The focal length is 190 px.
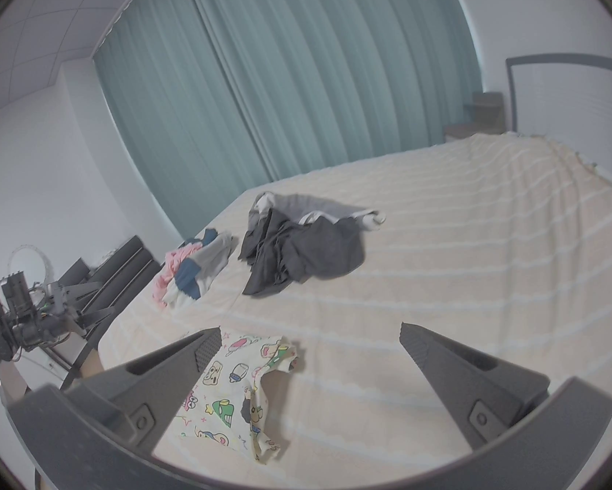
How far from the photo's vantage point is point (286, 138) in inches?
51.19

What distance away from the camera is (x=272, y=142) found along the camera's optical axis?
1335mm

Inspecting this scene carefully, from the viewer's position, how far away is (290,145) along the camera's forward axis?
4.374 ft

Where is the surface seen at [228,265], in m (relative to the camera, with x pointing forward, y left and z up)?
(0.640, 0.274, -0.072)

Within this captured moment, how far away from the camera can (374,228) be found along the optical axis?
49.6cm

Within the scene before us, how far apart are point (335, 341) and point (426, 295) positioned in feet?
0.590

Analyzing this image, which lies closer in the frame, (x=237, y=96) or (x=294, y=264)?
(x=294, y=264)

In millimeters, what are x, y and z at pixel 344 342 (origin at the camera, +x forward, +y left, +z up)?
(297, -64, -164)

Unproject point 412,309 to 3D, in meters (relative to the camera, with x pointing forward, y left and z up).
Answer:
(0.292, -0.182, -0.112)

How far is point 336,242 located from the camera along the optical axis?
43.0 centimetres

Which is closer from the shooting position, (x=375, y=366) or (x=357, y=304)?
(x=375, y=366)

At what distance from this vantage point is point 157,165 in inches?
63.62

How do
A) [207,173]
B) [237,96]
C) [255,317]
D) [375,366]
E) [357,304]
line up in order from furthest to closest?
[207,173] → [237,96] → [255,317] → [357,304] → [375,366]

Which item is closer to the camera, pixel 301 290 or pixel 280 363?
pixel 280 363

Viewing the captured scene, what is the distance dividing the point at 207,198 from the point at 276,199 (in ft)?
4.848

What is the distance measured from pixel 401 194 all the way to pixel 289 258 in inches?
17.70

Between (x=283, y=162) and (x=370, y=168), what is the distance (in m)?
0.779

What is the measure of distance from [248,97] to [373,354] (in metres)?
1.596

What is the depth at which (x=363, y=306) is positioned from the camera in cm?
33.9

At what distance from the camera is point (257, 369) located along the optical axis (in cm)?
24.9

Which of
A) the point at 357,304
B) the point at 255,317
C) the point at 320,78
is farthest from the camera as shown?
the point at 320,78

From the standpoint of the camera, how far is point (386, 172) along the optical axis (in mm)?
785

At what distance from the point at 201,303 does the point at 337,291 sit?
1.326ft
